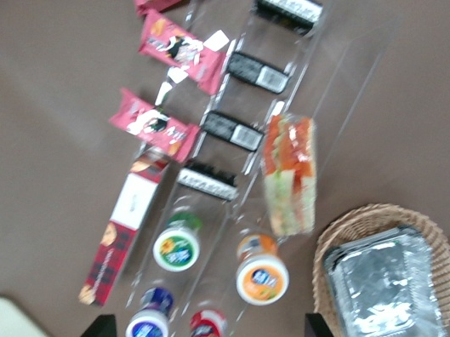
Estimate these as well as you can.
gripper aperture needed for the sandwich?
=> 46 millimetres.
Estimate depth: the sandwich.
=> 298 millimetres.
What length does the sandwich have?
=> 145 millimetres.
